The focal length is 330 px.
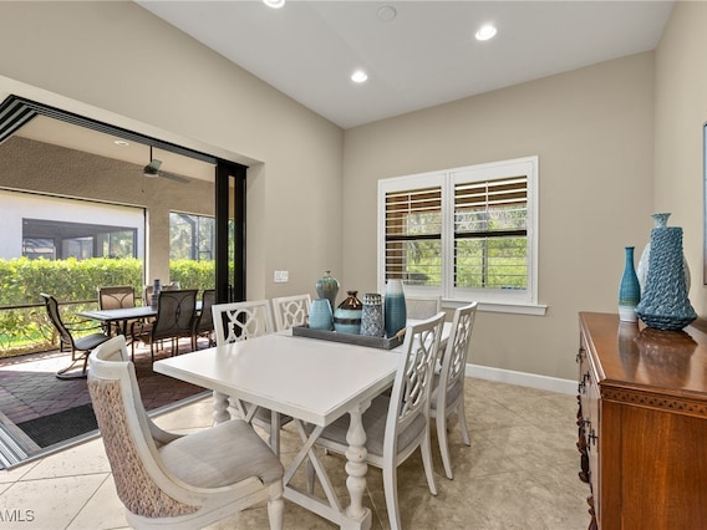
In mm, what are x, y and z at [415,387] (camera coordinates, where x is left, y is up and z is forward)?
(-289, -578, 1569)

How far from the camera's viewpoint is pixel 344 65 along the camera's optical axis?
2.99m

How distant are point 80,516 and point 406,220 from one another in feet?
11.6

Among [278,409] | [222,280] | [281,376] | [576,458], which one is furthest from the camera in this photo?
[222,280]

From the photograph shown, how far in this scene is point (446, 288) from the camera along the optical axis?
3.69 m

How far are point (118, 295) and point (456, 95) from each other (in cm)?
505

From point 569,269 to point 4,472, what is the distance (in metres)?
4.36

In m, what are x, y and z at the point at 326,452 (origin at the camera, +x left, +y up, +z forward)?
(0.18, -1.24, 2.19)

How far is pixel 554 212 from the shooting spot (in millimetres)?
3163

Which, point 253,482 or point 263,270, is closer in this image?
point 253,482

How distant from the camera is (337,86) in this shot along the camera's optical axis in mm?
3351

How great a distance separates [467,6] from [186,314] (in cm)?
404

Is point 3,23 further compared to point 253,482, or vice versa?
point 3,23

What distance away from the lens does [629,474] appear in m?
0.84

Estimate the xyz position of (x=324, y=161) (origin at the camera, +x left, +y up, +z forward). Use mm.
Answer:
(363, 1277, 4063)

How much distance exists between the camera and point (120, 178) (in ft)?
17.1

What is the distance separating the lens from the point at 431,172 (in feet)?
12.3

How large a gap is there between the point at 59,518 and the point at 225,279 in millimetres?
2023

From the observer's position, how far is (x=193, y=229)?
4821mm

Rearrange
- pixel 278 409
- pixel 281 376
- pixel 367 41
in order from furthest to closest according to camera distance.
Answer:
pixel 367 41 > pixel 281 376 > pixel 278 409

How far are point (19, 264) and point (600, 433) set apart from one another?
20.0 feet

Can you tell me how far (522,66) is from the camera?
3009 millimetres

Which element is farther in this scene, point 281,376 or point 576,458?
point 576,458
